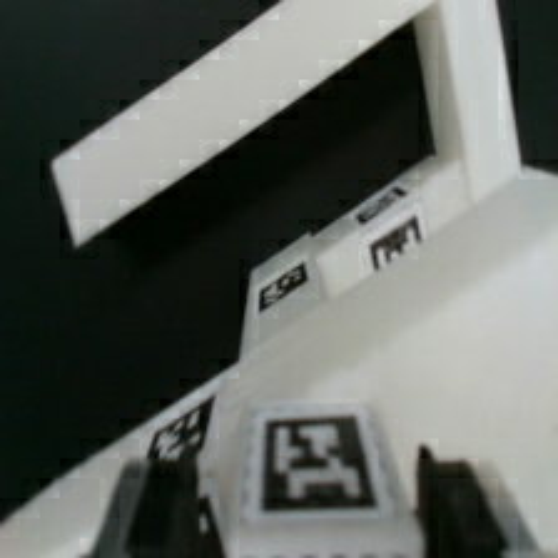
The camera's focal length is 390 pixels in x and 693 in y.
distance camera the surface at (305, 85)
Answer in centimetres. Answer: Approximately 14.6 cm
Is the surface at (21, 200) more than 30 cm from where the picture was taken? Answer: No
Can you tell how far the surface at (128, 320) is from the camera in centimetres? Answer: Approximately 19.0 cm
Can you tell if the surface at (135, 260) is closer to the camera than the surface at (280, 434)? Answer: No
